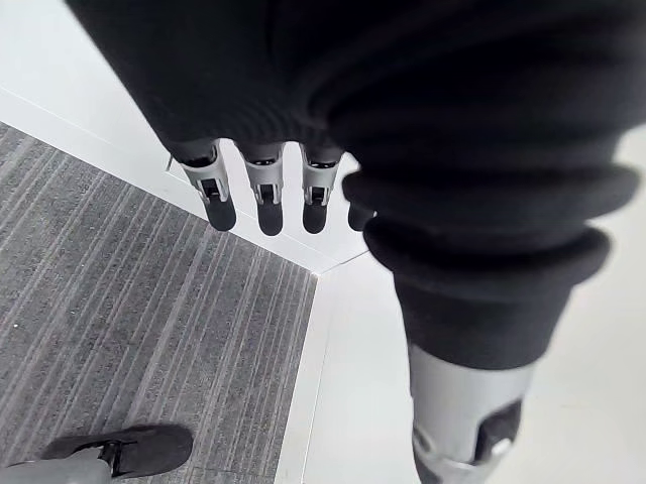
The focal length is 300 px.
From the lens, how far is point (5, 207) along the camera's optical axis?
0.462 meters

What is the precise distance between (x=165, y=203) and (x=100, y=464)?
423mm

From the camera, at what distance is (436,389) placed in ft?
0.207

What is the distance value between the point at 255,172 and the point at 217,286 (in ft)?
1.629

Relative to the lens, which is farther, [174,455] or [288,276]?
[288,276]

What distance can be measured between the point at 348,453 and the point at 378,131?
0.513 metres

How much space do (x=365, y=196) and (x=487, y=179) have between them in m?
0.023

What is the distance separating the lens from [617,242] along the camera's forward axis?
0.273 metres

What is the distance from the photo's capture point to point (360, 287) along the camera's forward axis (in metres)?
0.589

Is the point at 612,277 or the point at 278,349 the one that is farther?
the point at 278,349

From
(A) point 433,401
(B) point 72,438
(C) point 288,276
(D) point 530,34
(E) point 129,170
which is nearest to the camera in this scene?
(D) point 530,34

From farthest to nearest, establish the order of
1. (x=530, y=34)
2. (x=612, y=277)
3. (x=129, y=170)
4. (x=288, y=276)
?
(x=288, y=276) → (x=129, y=170) → (x=612, y=277) → (x=530, y=34)

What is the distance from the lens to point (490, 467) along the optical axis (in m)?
0.064

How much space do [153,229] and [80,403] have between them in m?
0.295

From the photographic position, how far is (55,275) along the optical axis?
47.4cm

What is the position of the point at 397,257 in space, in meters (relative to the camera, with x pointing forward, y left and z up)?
(0.062, -0.013, -0.002)

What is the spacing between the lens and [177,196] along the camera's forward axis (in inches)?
23.22

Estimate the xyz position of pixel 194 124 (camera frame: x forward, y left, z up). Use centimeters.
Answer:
(6.6, 3.0, 2.7)

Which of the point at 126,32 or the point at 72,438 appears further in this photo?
the point at 72,438

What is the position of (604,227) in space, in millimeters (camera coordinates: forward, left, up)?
(286, -254, 19)

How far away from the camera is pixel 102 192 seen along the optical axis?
54.2 cm

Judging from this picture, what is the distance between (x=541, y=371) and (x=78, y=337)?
614 millimetres

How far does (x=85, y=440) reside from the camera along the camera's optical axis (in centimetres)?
43.5
